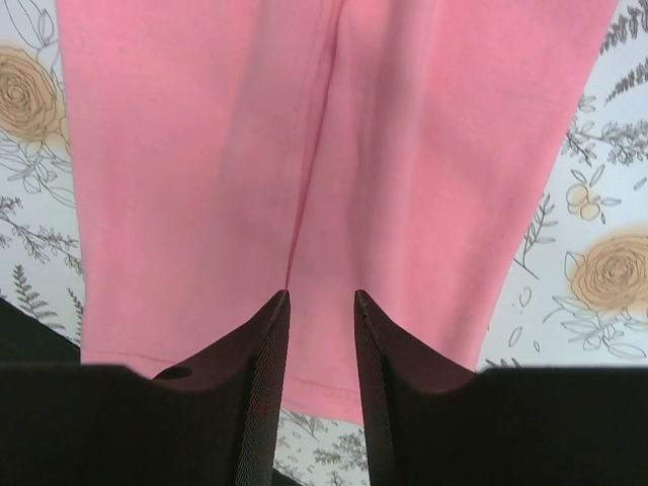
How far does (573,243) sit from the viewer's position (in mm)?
184

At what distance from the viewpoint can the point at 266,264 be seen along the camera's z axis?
202 mm

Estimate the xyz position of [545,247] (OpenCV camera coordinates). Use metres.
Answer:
(0.104, 0.000, 0.186)

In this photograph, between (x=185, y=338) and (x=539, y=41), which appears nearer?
(x=539, y=41)

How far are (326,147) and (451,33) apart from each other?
0.065 metres

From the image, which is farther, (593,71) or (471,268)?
(471,268)

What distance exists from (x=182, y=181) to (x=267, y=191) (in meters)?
0.041

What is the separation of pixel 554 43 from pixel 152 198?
184mm

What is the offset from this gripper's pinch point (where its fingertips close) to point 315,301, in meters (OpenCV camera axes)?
(-0.003, 0.009, 0.059)

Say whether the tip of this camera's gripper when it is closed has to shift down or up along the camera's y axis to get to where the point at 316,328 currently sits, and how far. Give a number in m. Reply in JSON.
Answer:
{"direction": "down", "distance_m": 0.025}

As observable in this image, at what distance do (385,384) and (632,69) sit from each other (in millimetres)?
165

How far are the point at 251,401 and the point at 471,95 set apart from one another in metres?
0.146

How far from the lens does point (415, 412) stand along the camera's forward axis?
49mm

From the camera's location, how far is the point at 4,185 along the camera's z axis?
19.5 centimetres

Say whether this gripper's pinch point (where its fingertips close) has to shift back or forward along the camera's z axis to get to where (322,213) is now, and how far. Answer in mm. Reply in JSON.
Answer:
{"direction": "forward", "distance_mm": 38}

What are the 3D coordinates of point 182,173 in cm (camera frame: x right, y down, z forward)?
(-6.6, -3.4, 18.5)

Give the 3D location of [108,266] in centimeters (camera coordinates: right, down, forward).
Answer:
(-11.4, 1.0, 20.9)

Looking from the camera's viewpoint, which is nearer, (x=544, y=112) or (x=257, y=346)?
(x=257, y=346)

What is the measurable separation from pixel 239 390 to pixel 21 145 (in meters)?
0.191

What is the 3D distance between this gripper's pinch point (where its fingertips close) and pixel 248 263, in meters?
0.066

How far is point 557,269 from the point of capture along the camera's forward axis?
19.0 cm

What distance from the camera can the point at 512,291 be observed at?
0.646 feet

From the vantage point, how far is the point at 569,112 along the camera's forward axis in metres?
0.160

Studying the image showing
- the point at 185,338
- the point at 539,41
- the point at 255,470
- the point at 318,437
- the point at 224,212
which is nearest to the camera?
the point at 255,470

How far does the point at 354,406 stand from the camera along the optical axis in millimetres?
237

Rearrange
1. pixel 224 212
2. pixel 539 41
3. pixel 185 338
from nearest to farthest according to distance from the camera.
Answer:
pixel 539 41, pixel 224 212, pixel 185 338

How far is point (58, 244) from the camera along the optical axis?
0.679 feet
